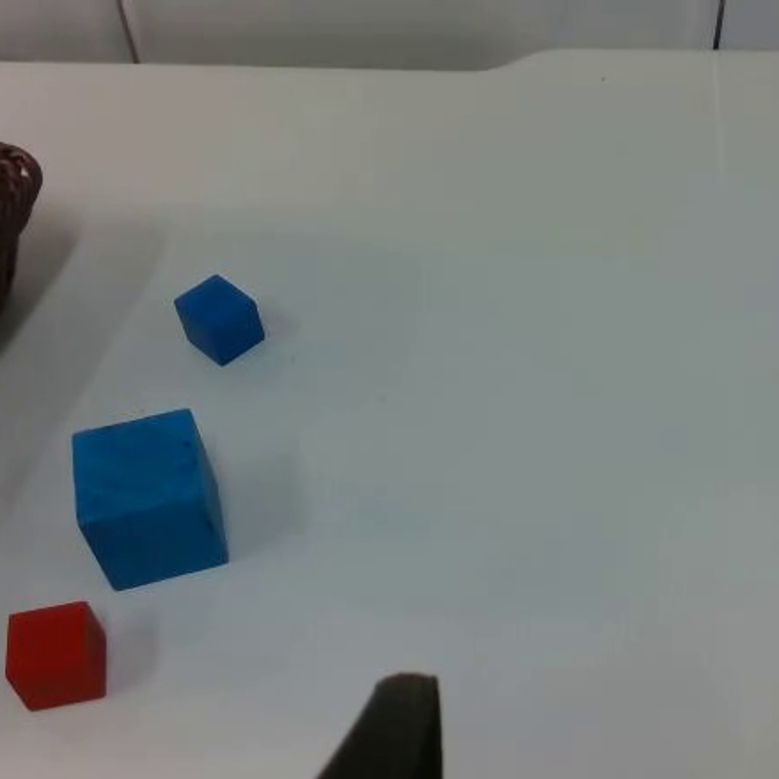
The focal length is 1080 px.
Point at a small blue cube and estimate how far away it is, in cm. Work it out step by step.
Pixel: (219, 320)
Edge pixels: (198, 285), (244, 354)
Span in pixels = sqrt((244 - 198)**2 + (354 - 285)**2) = 83 px
Real span ~ 4.0 cm
Distance = focal length * real span / span in pixels = 1080 * 4.0 / 83 = 52.0 cm
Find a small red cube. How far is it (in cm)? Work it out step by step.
Pixel: (55, 655)
Edge pixels: (47, 607), (63, 705)
Span in pixels = sqrt((63 - 47)**2 + (705 - 607)**2) = 99 px
Real span ~ 3.9 cm
Distance = focal length * real span / span in pixels = 1080 * 3.9 / 99 = 42.5 cm
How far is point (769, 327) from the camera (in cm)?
55.7
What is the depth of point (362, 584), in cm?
45.9
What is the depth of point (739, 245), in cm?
59.9
